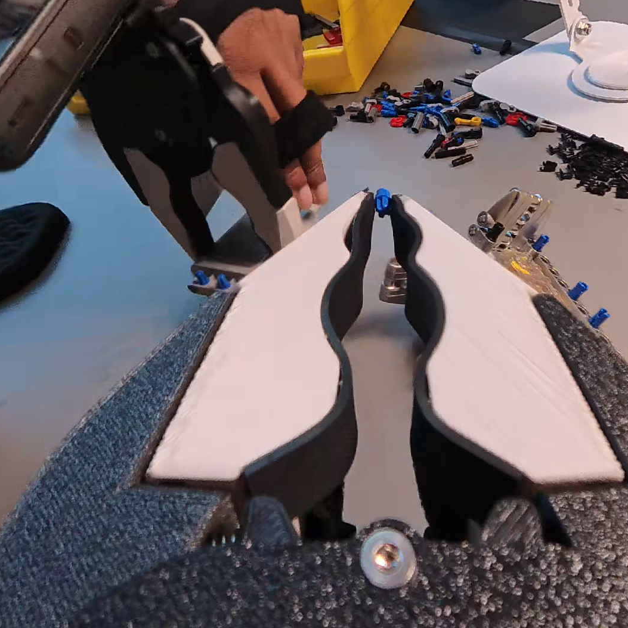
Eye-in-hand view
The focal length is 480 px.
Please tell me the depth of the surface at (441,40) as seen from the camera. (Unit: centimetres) 49 centimeters
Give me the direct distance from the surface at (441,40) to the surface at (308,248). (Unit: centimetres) 50 centimeters
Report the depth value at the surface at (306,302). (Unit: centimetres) 10 centimeters
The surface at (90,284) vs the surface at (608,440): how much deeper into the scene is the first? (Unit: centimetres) 32 centimeters
